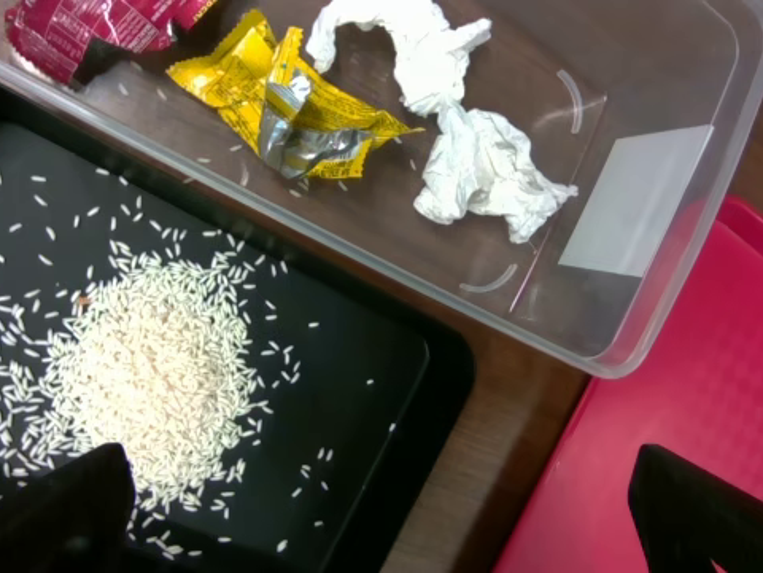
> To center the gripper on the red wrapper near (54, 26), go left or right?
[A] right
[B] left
B
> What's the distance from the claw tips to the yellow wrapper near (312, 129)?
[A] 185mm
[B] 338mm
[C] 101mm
A
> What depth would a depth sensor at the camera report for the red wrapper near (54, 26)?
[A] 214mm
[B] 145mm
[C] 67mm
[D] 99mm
A
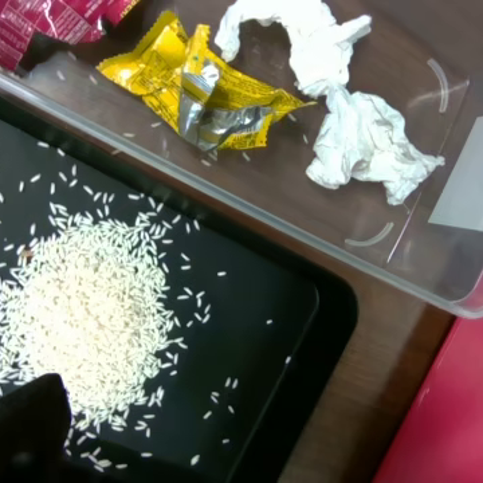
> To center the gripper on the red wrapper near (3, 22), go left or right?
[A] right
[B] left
B
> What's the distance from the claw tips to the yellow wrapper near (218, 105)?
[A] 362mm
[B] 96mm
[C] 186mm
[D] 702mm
C
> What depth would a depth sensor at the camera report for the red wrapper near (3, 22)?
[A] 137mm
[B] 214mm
B
